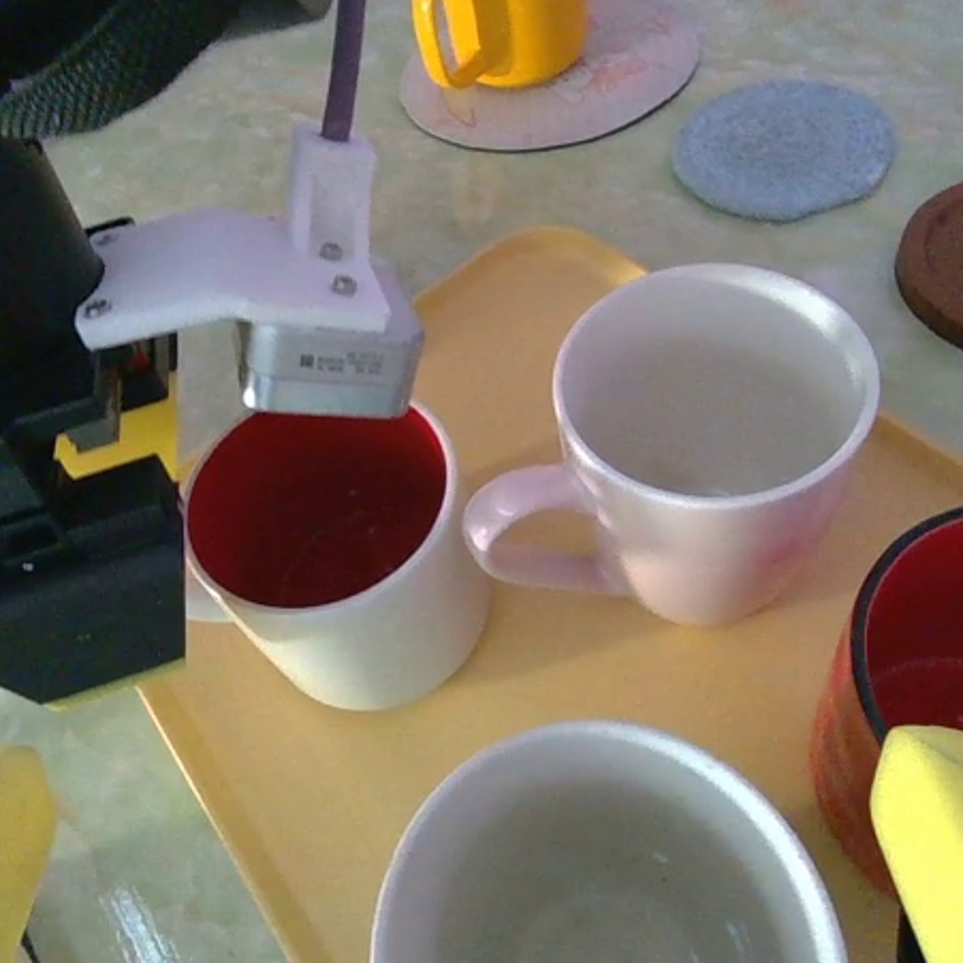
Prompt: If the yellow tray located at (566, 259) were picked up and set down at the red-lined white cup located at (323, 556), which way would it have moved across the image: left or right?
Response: left

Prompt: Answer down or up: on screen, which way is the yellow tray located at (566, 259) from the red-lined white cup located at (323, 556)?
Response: up

